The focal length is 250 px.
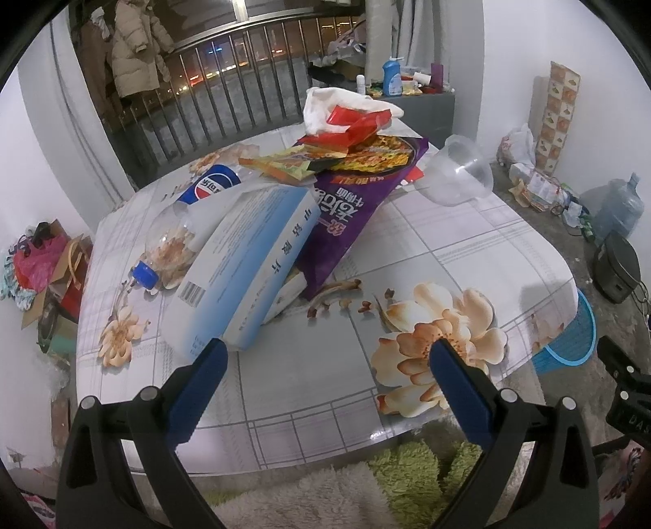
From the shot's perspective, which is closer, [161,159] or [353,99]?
[353,99]

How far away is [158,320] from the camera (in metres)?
0.222

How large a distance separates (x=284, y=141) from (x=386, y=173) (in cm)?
29.8

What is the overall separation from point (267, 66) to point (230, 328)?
93.50 inches

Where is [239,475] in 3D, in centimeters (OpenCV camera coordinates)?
(-6.2, 14.5, 12.8)

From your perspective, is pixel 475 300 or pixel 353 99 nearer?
pixel 475 300

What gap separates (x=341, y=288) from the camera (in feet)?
0.710

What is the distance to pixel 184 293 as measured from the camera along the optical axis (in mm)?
173

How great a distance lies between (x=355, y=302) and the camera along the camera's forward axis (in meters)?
0.206

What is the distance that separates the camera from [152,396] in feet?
0.192

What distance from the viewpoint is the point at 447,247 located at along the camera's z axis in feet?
0.759

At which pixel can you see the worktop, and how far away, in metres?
[447,252], 0.228 metres

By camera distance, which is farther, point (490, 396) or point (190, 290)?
point (190, 290)

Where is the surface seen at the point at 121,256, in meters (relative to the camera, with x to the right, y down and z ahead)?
(-0.333, -0.027, 0.308)

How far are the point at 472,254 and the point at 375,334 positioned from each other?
134 millimetres

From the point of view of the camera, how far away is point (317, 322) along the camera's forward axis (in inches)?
7.84

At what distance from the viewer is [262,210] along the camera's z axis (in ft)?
0.622

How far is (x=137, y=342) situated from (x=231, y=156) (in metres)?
0.380
